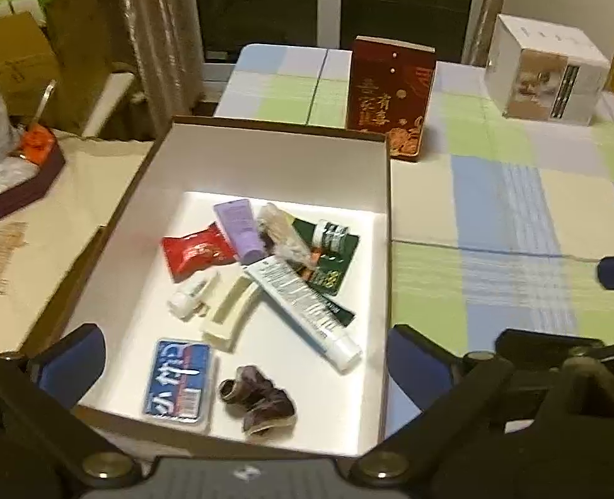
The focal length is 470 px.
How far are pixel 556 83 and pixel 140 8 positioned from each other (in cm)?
144.1

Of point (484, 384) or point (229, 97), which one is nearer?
point (484, 384)

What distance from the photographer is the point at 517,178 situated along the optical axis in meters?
0.642

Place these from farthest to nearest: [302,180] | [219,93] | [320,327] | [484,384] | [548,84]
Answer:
[219,93] > [548,84] > [302,180] > [320,327] > [484,384]

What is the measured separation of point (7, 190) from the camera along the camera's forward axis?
911 millimetres

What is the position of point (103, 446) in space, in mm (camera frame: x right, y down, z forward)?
(-31, 32, 64)

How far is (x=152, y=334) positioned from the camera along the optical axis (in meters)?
0.460

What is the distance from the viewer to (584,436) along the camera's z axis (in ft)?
0.215

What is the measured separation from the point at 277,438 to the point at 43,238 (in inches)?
29.92

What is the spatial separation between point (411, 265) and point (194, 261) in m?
0.247

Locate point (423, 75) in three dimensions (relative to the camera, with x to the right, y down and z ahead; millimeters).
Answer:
(149, -213, 548)

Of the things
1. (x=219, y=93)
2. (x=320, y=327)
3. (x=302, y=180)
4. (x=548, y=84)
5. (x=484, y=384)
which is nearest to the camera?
(x=484, y=384)

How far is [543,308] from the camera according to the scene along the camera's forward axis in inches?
19.75

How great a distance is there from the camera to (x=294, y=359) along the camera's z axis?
1.486 ft

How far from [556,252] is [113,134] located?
1.324 m

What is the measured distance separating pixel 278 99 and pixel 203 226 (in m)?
0.294

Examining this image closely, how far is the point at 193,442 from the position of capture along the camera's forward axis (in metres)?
0.294

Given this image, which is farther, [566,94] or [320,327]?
[566,94]

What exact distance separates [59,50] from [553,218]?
117.1cm

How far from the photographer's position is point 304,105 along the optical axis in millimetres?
735

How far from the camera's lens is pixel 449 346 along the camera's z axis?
47.1 cm

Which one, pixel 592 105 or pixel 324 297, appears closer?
pixel 324 297

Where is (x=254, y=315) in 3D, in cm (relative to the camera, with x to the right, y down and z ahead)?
(-5.4, 6.9, 48.4)
